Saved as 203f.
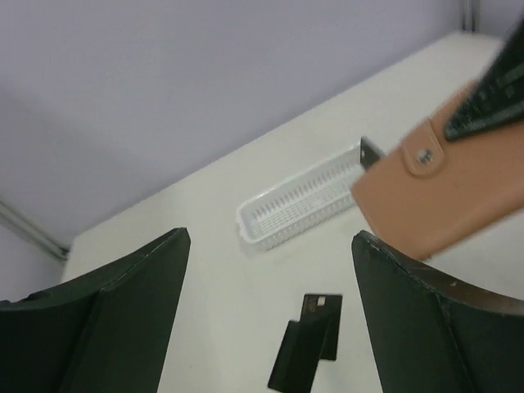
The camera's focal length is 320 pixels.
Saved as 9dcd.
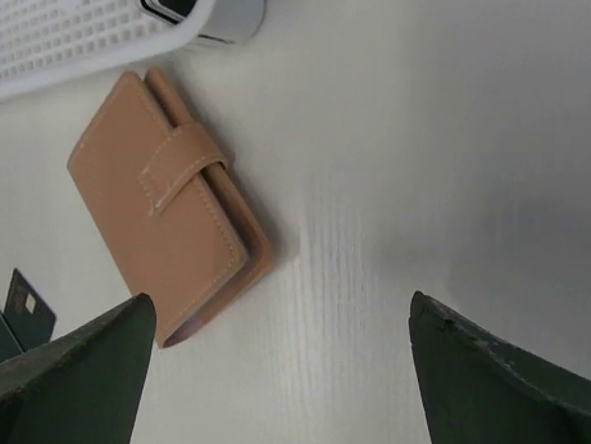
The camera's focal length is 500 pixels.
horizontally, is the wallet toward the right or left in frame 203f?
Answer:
right
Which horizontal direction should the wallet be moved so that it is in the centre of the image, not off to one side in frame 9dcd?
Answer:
right
